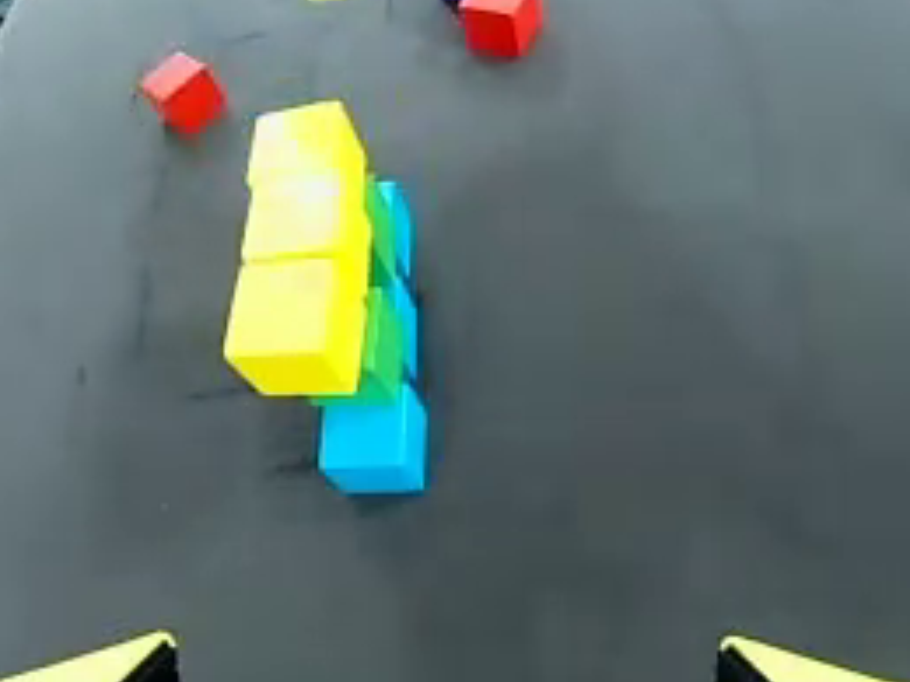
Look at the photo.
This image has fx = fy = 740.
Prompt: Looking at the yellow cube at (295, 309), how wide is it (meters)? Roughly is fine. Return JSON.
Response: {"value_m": 0.04}

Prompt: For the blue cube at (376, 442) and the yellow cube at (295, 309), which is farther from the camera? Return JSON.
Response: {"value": "blue cube"}

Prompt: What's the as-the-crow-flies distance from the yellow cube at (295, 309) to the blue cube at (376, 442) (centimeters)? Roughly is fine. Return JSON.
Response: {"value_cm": 6}

